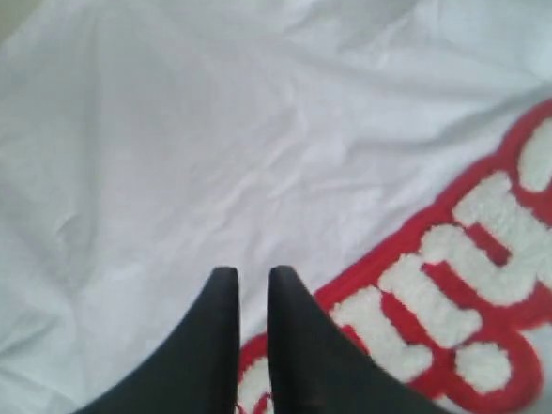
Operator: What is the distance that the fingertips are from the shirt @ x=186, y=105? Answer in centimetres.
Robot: about 21.2 centimetres
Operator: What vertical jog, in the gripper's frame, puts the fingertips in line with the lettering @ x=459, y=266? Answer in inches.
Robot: down by 1.4 inches
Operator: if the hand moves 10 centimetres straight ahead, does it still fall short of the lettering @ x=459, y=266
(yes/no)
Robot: no
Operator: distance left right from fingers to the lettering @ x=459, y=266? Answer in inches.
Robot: right by 3.5 inches
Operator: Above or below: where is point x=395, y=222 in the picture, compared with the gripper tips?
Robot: above
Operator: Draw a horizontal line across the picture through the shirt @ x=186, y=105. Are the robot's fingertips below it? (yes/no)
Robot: yes
